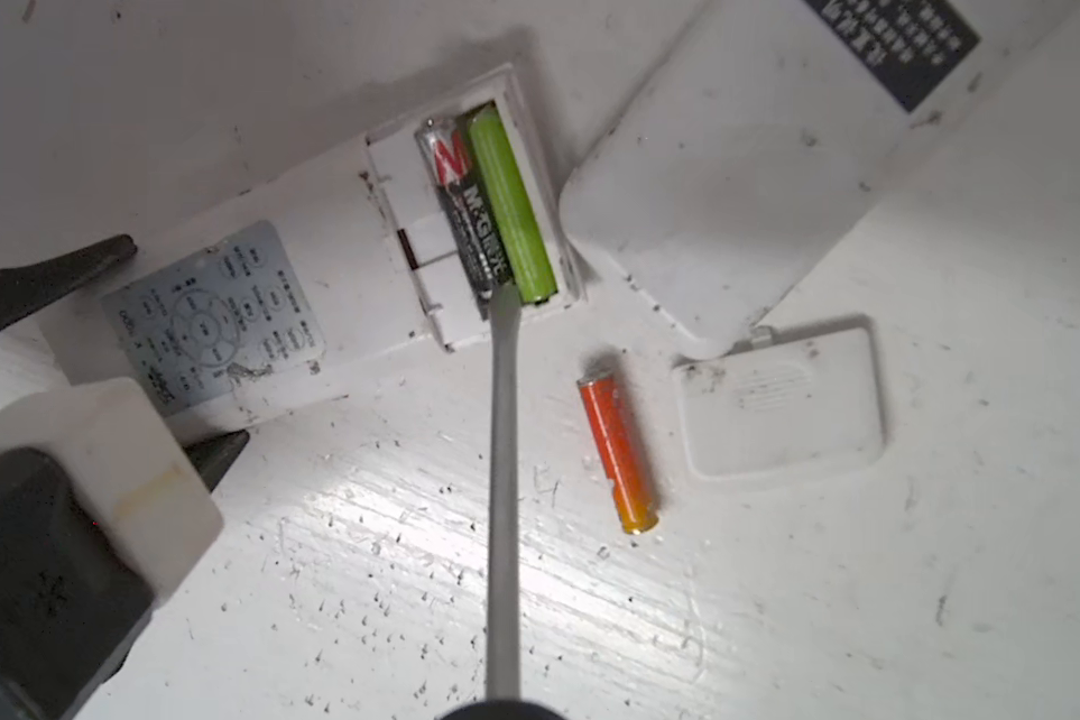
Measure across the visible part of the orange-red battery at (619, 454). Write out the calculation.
True span: about 4.1 cm
Opposite edges: (595, 376), (644, 531)
Span in the image = sqrt((644 - 595)^2 + (531 - 376)^2) = 163 px
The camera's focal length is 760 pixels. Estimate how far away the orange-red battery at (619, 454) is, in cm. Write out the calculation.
Distance from the camera = focal length * true span / span in the image = 760 * 4.1 / 163 = 19.1 cm
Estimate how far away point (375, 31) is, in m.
0.19
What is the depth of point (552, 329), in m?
0.20
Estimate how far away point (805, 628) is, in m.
0.21
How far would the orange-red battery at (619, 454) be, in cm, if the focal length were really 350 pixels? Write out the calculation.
Distance from the camera = focal length * true span / span in the image = 350 * 4.1 / 163 = 8.8 cm
